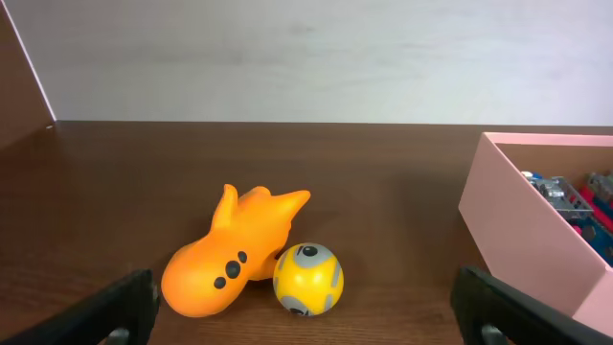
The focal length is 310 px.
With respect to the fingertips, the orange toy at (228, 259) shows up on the left side of the frame.
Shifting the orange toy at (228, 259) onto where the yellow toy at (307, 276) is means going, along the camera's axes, 2.5 in right, 0.5 in down and 0.2 in back.
